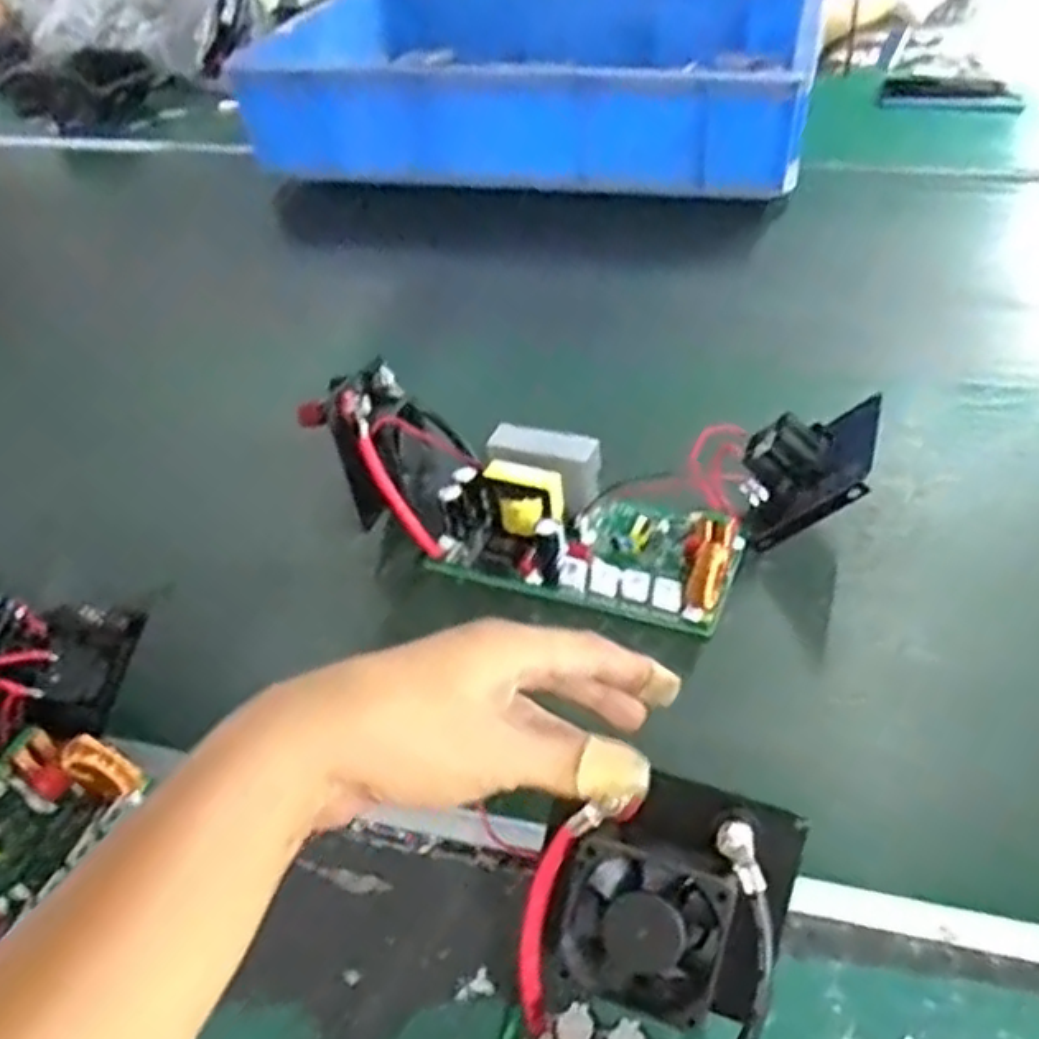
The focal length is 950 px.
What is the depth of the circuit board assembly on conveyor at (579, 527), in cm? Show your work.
Edges: (298, 423), (872, 468)
Real size ~ 35.9 cm
Apparent size = sqrt((872 - 298)**2 + (468 - 423)**2) = 576 px
Depth = focal length * real size / apparent size = 950 * 35.9 / 576 = 59.2 cm
